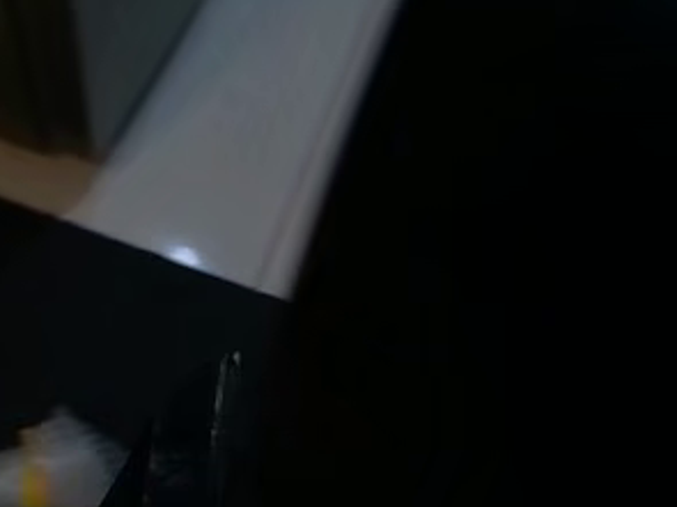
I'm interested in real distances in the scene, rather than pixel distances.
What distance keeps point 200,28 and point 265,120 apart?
0.430ft

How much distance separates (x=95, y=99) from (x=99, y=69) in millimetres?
26

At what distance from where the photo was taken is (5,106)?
79.2 centimetres

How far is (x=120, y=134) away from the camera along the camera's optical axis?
873mm

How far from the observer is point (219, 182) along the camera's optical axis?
34.00 inches

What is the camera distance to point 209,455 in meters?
0.077

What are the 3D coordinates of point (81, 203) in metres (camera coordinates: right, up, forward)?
(-0.235, 0.045, 0.831)

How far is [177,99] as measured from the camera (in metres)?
0.903

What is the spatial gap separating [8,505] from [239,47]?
0.513 meters

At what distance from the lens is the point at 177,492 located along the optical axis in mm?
73

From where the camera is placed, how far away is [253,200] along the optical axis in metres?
0.859

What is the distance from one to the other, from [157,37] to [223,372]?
80.7cm

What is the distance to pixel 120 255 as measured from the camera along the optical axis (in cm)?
80.6

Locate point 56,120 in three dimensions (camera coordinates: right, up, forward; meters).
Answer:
(-0.243, 0.114, 0.783)

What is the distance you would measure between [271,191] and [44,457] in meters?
0.334

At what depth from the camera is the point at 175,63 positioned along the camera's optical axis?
0.924 m

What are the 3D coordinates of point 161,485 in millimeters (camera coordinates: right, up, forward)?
(-14, -19, 74)
